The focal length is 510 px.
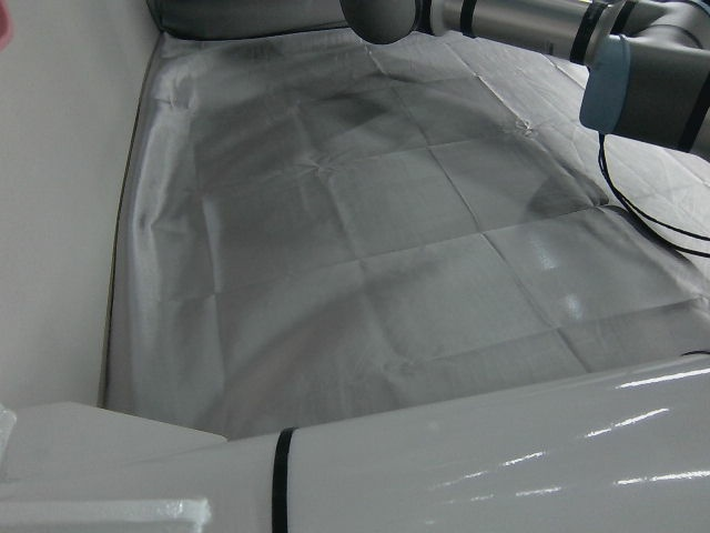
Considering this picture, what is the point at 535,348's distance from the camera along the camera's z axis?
0.56 meters

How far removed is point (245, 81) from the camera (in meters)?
0.98

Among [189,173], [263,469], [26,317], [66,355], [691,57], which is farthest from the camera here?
[189,173]

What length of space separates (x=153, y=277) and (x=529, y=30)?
0.66 meters

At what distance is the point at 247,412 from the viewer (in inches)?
20.28

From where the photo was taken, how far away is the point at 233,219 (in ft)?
2.33

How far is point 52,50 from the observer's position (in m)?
0.54

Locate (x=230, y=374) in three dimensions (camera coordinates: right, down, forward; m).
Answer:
(-0.134, 0.115, 0.545)

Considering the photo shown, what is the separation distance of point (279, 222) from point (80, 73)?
295mm

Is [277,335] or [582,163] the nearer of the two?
[277,335]

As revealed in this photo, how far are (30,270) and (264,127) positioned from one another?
51.5 centimetres

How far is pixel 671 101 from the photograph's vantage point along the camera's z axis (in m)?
0.60

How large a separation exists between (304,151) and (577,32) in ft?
1.45

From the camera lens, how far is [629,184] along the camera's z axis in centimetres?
75.7

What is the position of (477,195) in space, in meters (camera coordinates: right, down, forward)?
(0.176, -0.102, 0.746)

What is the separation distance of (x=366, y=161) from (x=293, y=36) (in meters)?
0.51

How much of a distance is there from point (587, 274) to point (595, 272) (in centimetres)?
1.1

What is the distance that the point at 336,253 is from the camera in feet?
2.19

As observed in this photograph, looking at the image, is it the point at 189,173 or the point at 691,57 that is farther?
the point at 189,173

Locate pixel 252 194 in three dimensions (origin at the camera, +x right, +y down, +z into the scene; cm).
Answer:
(-15.2, -10.4, 74.7)

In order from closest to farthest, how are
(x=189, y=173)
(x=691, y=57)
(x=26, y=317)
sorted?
(x=26, y=317)
(x=691, y=57)
(x=189, y=173)

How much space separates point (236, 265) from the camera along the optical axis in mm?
651

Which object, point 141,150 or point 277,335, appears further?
point 141,150
